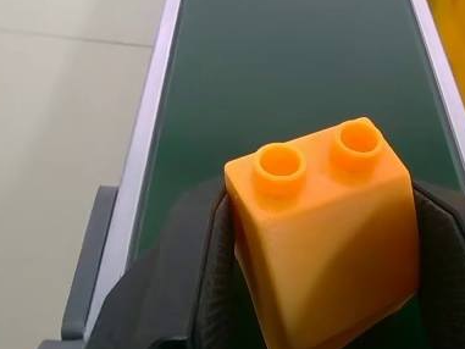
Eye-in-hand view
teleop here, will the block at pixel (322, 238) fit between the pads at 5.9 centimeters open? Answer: yep
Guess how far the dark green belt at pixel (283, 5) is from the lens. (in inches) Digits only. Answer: 7
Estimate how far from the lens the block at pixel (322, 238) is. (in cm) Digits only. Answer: 8
